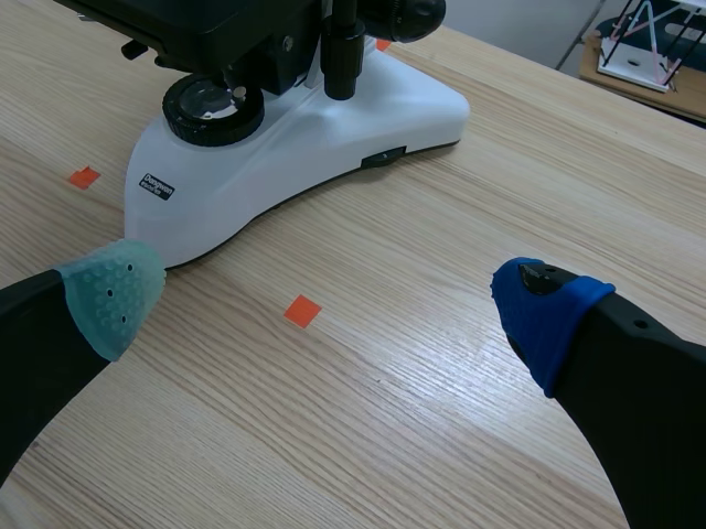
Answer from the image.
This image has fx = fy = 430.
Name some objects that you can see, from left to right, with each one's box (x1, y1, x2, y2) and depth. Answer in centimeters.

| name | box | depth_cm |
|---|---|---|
| white and black microscope | [56, 0, 470, 268] | 30.0 |
| orange tape square | [69, 166, 100, 191] | 34.3 |
| orange tape square | [285, 295, 322, 328] | 30.0 |
| white metal stand | [597, 0, 706, 93] | 96.4 |

